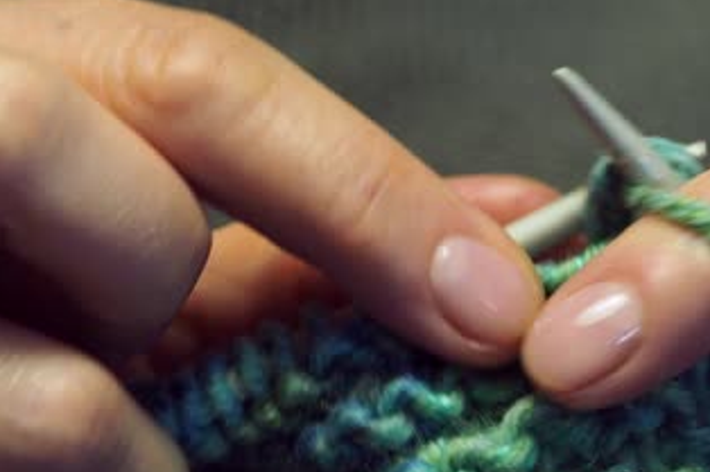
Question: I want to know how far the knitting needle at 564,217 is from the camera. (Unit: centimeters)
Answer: 18.3cm

